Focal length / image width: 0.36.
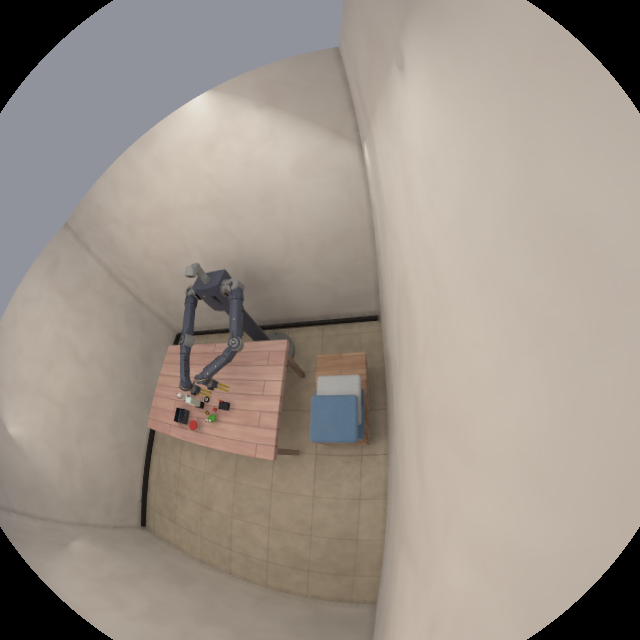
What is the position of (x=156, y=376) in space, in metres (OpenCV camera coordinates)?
(-2.472, 0.854, 2.790)

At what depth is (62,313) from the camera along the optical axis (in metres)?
1.393

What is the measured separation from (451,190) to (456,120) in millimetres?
68

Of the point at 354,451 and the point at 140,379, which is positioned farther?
the point at 140,379

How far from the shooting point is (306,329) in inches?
111.60

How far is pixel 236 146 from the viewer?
1.121m

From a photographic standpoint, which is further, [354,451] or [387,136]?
[354,451]

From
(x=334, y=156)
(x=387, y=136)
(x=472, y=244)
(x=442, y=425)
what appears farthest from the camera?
(x=334, y=156)

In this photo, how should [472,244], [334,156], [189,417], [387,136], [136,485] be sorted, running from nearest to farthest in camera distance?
[472,244] < [387,136] < [334,156] < [189,417] < [136,485]

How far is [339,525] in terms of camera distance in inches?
60.49

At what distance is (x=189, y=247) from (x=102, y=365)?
1.932 metres

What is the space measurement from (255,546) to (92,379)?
8.704 ft

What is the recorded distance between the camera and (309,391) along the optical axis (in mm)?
2387

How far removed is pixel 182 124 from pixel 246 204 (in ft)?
2.643

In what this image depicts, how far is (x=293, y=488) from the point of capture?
1838 millimetres

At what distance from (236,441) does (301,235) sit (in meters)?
1.721

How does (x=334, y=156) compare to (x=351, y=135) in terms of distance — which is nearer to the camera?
(x=351, y=135)

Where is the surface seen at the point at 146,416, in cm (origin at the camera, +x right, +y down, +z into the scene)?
(-250.5, 139.3, 244.7)

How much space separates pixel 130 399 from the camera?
2.246 meters

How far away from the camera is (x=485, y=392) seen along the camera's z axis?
14.1 centimetres

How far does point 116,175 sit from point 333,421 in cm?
269.3

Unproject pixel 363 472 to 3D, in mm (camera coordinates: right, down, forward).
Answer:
(407, 1427, 1797)

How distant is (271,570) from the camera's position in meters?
1.303
